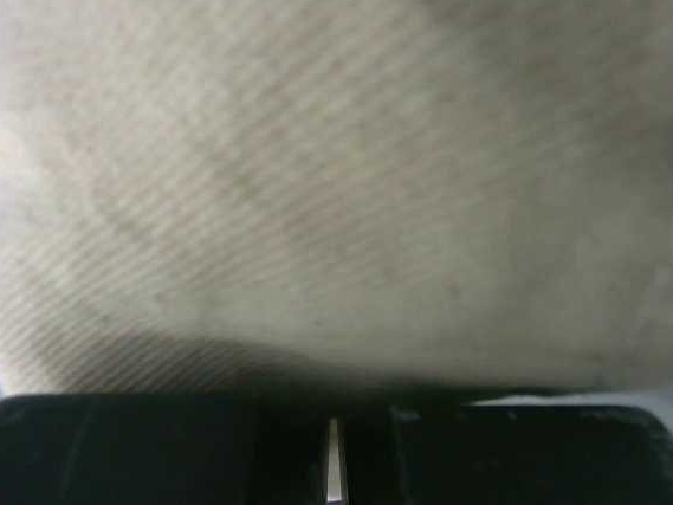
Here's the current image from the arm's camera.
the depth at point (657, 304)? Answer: Point (657, 304) sits about 62 millimeters away.
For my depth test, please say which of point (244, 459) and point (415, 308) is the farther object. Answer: My answer is point (415, 308).
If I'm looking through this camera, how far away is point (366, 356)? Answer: It's 68 millimeters away.
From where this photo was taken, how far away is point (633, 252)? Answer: It's about 58 millimeters away.
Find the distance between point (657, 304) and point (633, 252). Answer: approx 10 millimeters
